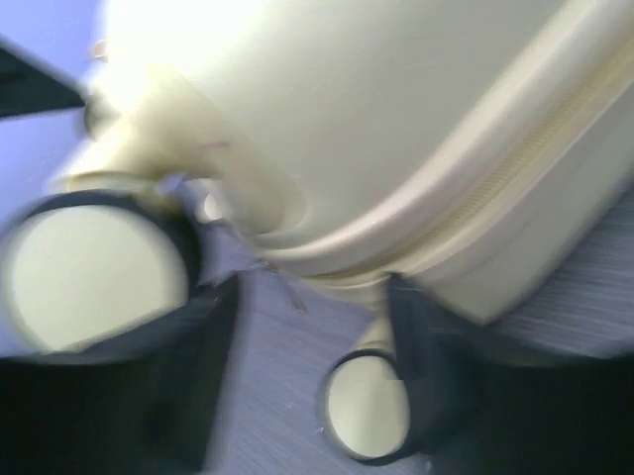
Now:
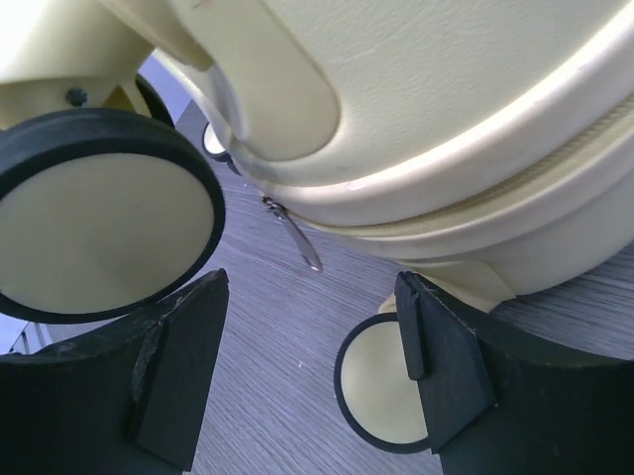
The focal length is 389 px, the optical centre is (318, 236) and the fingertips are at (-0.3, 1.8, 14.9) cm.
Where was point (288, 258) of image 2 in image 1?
[278, 311]
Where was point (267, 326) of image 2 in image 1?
[262, 372]
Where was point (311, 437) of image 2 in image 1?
[301, 471]
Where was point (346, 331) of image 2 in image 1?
[329, 372]
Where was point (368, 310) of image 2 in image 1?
[346, 353]
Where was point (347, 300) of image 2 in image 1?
[329, 345]
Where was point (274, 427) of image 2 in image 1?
[268, 464]
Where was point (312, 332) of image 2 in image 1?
[301, 375]
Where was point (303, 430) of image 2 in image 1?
[294, 465]
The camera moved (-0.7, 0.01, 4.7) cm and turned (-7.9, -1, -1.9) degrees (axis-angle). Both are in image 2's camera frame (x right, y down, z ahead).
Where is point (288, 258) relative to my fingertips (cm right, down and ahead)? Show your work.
Match in image 1: (278, 311)
Lens distortion: small
With the camera's turn undone = (278, 311) rotated by (7.9, 1, 1.9) degrees = (284, 255)
Disparity in x = 284 − 288 = -4 px, too small to triangulate
Estimated depth ≈ 30.4 cm
Right of the camera = (x − centre x) × depth ÷ focal length = (288 − 318) × 30.4 ÷ 389 = -2.3 cm
Down from the camera = (y − centre y) × depth ÷ focal length = (258 − 236) × 30.4 ÷ 389 = 1.7 cm
From the fingertips = (right, down, depth) − fingertips = (-2.3, 1.7, 30.4) − (-0.3, 1.8, 14.9) = (-2.0, -0.1, 15.5) cm
Would the fingertips close on that exact spot? no
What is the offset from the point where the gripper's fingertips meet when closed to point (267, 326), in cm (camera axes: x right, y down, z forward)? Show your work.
Match in image 1: (262, 372)
Lens distortion: small, but there's too little parallax to triangulate reliably
Estimated depth ≈ 28.3 cm
Right of the camera = (x − centre x) × depth ÷ focal length = (267 − 318) × 28.3 ÷ 389 = -3.7 cm
Down from the camera = (y − centre y) × depth ÷ focal length = (326 − 236) × 28.3 ÷ 389 = 6.5 cm
From the fingertips = (right, down, depth) − fingertips = (-3.7, 6.5, 28.3) − (-0.3, 1.8, 14.9) = (-3.4, 4.7, 13.4) cm
Would the fingertips close on that exact spot? no
